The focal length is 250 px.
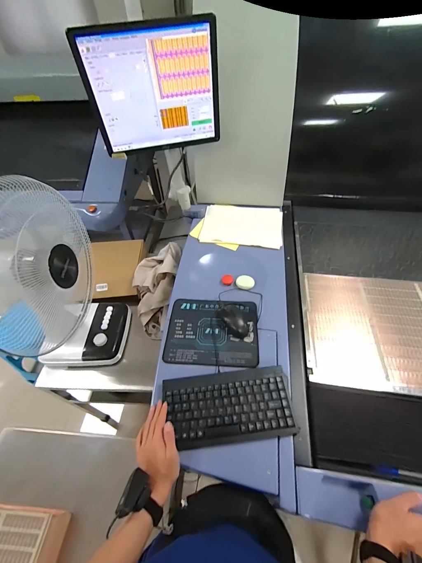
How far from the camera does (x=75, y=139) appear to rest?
167.7 cm

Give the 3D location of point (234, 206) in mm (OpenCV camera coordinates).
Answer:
(105, -333, 1122)

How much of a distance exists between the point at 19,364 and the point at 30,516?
1120 mm

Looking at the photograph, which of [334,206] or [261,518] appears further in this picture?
[334,206]

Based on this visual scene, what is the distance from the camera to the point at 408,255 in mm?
873

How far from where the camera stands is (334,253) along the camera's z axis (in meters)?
0.911

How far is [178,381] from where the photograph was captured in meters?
0.618

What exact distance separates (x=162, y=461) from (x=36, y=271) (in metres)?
0.598

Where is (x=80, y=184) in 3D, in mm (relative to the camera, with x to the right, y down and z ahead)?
(-759, -563, 1471)

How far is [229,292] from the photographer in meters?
0.820

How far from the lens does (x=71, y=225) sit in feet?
2.894

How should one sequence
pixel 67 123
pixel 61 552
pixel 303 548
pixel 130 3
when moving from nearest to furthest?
pixel 61 552
pixel 303 548
pixel 130 3
pixel 67 123

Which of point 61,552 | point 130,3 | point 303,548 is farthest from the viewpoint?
point 130,3

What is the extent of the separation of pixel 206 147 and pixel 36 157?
52.53 inches

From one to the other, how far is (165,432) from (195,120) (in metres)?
0.874

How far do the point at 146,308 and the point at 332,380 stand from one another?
698mm

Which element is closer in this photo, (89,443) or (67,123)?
(89,443)

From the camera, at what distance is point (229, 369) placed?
645 millimetres

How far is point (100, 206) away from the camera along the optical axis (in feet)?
4.683

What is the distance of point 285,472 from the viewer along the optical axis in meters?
0.516

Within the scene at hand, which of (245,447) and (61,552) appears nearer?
(245,447)

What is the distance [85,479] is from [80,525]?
102 mm

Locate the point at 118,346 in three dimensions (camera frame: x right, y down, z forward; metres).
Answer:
(-0.357, 0.251, 0.982)
